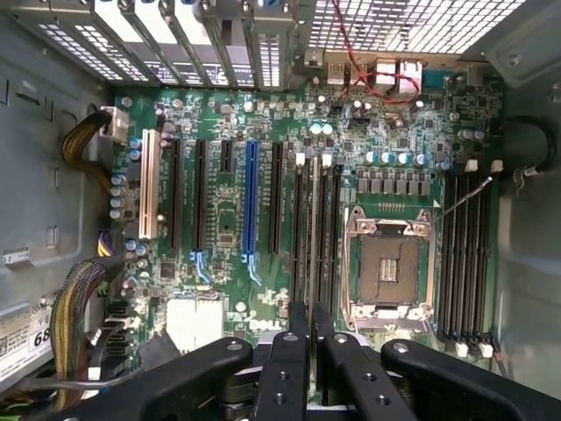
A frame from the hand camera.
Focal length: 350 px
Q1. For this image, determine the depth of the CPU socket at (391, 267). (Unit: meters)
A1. 0.284

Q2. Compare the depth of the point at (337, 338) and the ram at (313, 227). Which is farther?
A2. ram at (313, 227)

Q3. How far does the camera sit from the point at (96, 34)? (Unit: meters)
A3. 0.194

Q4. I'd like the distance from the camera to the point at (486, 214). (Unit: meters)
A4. 0.283

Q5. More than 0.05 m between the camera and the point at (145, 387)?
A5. Yes.

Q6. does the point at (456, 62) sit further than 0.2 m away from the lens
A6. Yes.

